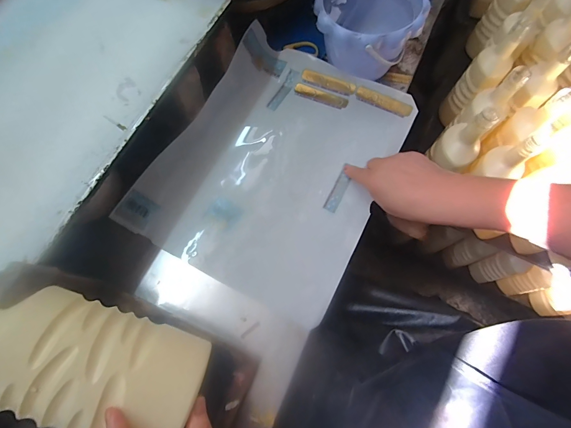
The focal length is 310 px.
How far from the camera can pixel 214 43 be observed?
0.429m

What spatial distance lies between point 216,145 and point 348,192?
0.221m

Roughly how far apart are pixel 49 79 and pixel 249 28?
0.308 meters

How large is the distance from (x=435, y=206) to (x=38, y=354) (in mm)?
407

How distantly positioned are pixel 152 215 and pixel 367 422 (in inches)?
14.72

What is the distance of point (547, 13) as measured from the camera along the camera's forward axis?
0.702 metres

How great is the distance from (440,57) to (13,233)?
1.278 metres

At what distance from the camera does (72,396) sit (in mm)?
256

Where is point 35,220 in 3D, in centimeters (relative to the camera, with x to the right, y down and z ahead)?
(-27.5, 0.6, 33.6)

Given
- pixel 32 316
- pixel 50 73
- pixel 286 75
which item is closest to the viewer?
pixel 32 316

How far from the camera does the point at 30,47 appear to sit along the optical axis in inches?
16.58

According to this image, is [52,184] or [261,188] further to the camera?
[261,188]

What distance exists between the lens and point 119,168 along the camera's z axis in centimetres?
45.8

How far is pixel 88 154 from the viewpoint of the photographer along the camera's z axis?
36.0 cm

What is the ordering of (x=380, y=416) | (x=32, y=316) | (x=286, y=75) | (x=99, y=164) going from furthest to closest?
(x=286, y=75)
(x=99, y=164)
(x=32, y=316)
(x=380, y=416)

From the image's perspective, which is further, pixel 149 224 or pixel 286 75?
pixel 286 75

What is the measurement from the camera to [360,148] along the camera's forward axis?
0.485 m

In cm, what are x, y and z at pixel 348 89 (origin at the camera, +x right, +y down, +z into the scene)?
(10.4, -20.8, 51.1)

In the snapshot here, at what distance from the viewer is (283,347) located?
1.287ft

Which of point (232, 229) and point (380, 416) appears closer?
point (380, 416)

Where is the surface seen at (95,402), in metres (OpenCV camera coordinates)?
(-0.158, 0.156, 0.258)

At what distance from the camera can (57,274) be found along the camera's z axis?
0.328 meters

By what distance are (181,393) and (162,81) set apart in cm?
35.0
